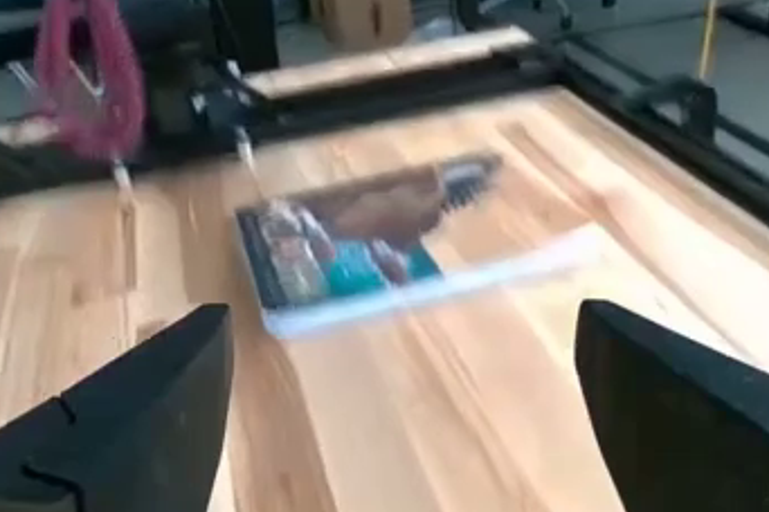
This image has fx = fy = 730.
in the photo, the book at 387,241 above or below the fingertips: above
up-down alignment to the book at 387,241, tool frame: 13.8 centimeters down
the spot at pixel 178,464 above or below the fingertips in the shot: below
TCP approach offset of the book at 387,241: 35.0 centimeters
